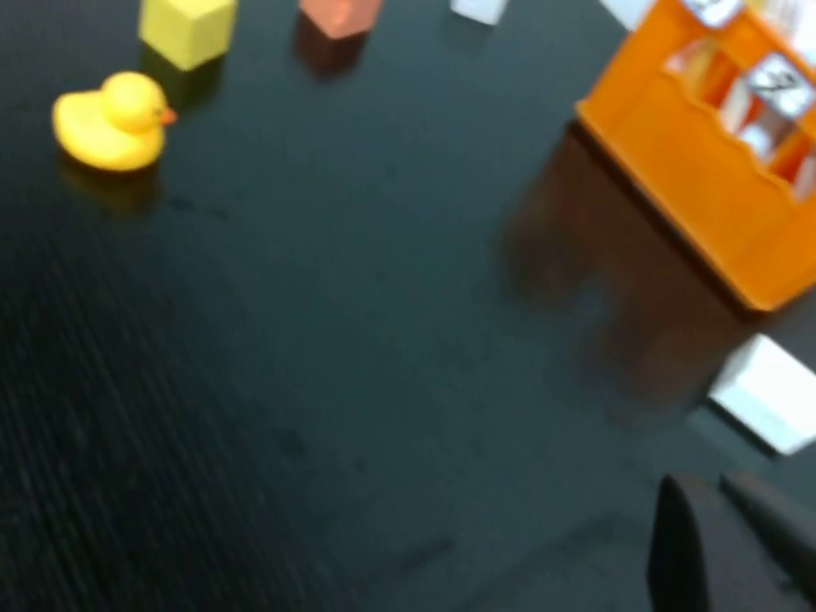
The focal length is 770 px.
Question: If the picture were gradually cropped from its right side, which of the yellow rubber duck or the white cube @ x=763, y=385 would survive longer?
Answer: The yellow rubber duck

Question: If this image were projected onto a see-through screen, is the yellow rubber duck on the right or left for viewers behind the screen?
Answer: Right

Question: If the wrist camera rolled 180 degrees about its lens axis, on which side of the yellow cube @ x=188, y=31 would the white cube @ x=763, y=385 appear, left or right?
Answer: Left

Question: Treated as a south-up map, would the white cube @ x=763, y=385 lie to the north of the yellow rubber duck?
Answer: Yes

